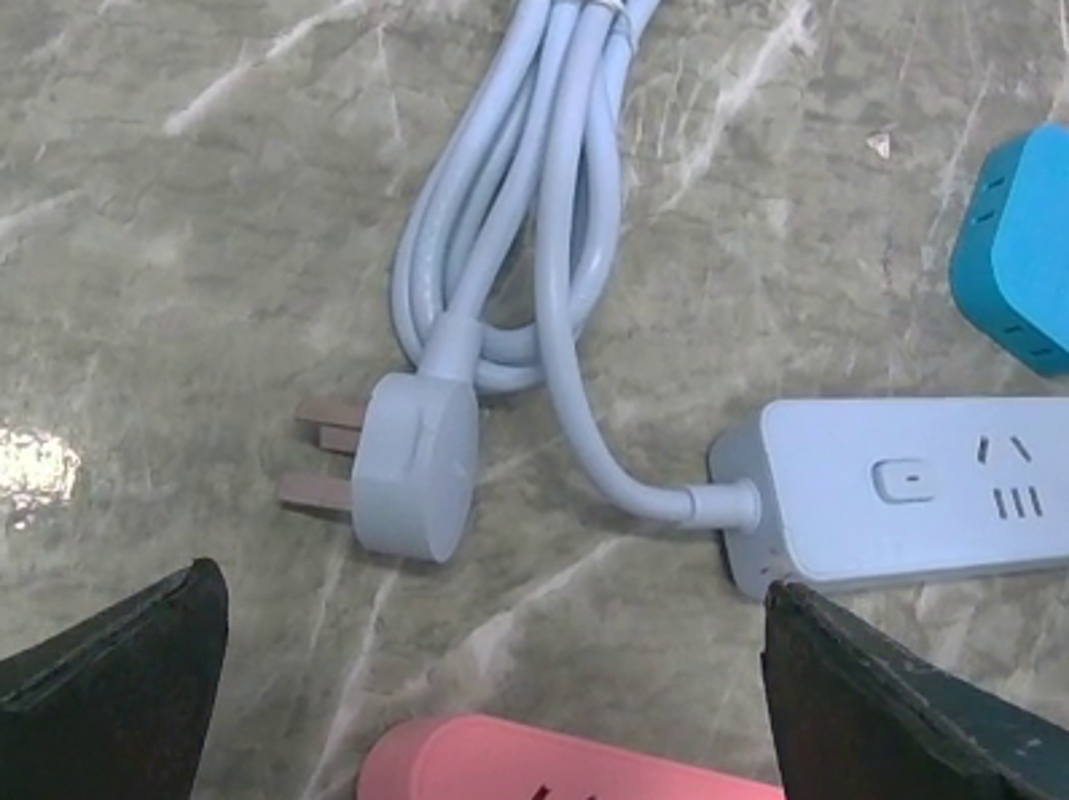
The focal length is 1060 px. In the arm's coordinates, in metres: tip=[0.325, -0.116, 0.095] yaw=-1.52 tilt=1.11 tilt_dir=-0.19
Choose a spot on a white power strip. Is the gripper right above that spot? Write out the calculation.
White power strip: pixel (887, 492)
Spot straight below the gripper: (338, 616)
Offset right in the picture ≈ 0.120 m
Offset up in the picture ≈ 0.031 m
Picture right, in the arm's axes = (cos(yaw), sin(yaw)) = (cos(-1.52), sin(-1.52)) = (0.051, -0.999)
Picture up, in the arm's axes = (-sin(yaw), cos(yaw)) = (0.999, 0.051)
Move = offset right * picture right + offset up * picture up = 0.120 * (0.051, -0.999) + 0.031 * (0.999, 0.051) = (0.037, -0.118) m
Target = tip + move = (0.325, -0.116) + (0.037, -0.118) = (0.362, -0.234) m
Length of the move = sqrt(0.037^2 + (-0.118)^2) = 0.124 m
Lined up (within 0.02 m)? 0.124 >= 0.02, so no
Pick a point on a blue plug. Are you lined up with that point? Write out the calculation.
Blue plug: pixel (1048, 245)
Spot straight below the gripper: (338, 616)
Offset right in the picture ≈ 0.199 m
Offset up in the picture ≈ 0.111 m
Picture right, in the arm's axes = (cos(yaw), sin(yaw)) = (cos(-1.52), sin(-1.52)) = (0.051, -0.999)
Picture up, in the arm's axes = (-sin(yaw), cos(yaw)) = (0.999, 0.051)
Move = offset right * picture right + offset up * picture up = 0.199 * (0.051, -0.999) + 0.111 * (0.999, 0.051) = (0.121, -0.193) m
Target = tip + move = (0.325, -0.116) + (0.121, -0.193) = (0.446, -0.309) m
Length of the move = sqrt(0.121^2 + (-0.193)^2) = 0.228 m
Lined up (within 0.02 m)? 0.228 >= 0.02, so no
